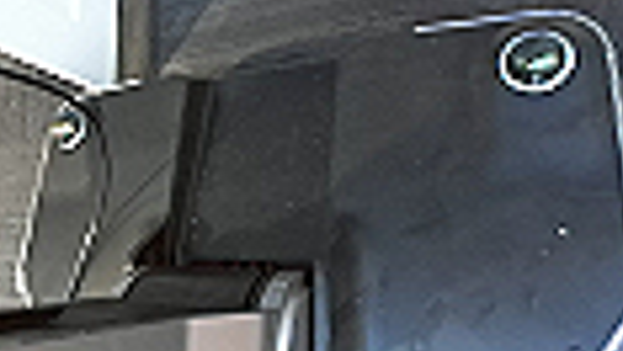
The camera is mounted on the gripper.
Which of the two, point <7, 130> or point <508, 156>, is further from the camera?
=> point <7, 130>
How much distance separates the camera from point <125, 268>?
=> 509 mm
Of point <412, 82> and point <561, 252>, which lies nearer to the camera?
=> point <561, 252>
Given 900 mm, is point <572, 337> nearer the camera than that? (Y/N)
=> Y
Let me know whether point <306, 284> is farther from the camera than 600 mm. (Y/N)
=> N
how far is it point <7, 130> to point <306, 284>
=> 946 mm
